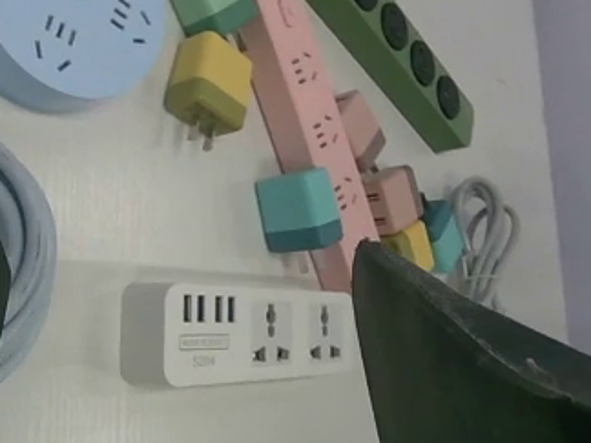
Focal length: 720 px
Which is the closer of the two, point x=170, y=59 or point x=90, y=19?
point x=90, y=19

Point x=126, y=97 is how far from the camera (cm)? A rough figure will do.
approximately 36 cm

Estimate the true distance between point x=90, y=19 and point x=170, y=59. [cm] A rough figure will do.
approximately 8 cm

